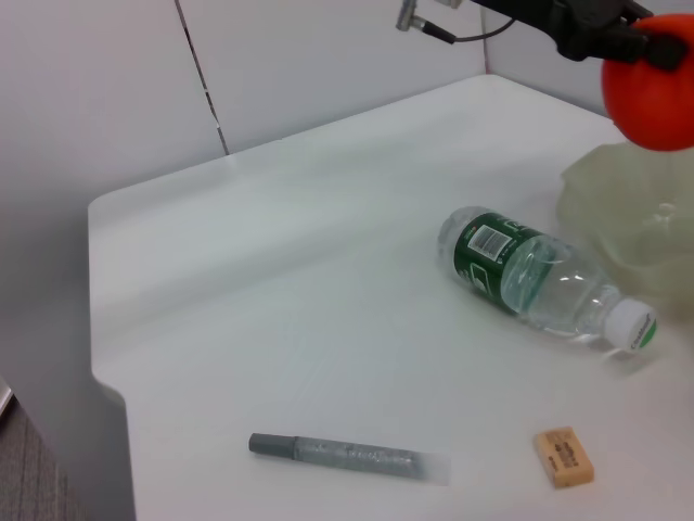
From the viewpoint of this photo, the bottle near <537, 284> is 47.8 centimetres away.
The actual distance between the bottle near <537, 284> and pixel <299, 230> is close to 28.3 centimetres.
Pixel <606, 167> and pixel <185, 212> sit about 46.2 centimetres from each other.
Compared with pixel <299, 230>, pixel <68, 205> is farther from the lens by 17.0 centimetres.
